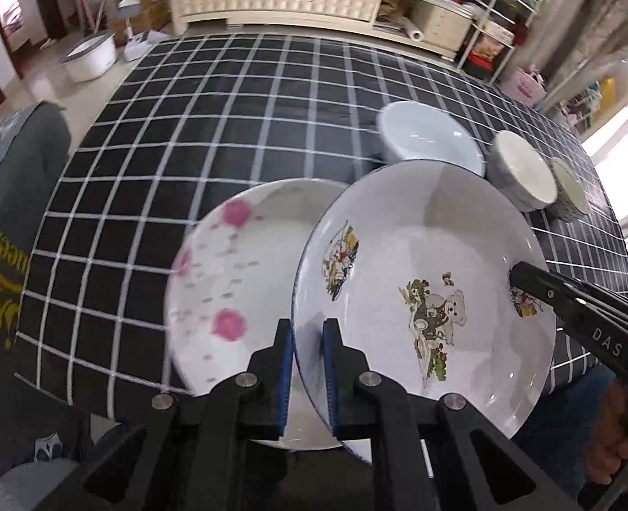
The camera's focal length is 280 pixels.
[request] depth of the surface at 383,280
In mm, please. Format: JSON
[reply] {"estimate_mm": 148}
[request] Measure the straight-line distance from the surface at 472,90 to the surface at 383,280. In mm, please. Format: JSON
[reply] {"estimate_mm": 498}
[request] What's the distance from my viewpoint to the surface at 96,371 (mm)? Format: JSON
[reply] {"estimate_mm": 159}
